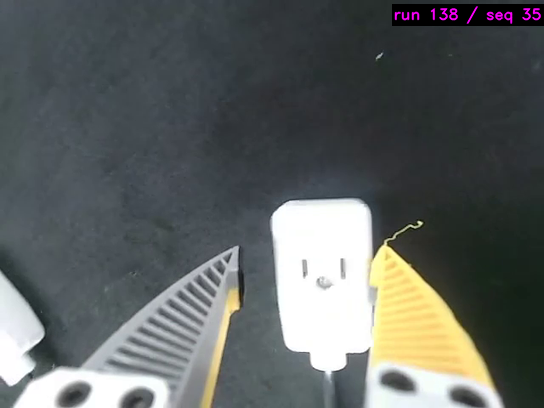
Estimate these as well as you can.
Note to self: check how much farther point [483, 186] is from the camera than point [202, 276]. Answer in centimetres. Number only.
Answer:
2.3
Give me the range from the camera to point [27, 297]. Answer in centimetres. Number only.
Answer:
16.6
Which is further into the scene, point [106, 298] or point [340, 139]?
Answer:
point [106, 298]
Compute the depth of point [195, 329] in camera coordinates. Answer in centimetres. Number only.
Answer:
9.1
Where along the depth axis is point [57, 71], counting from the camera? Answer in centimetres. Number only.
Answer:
15.1
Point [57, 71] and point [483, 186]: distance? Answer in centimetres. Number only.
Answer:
16.2
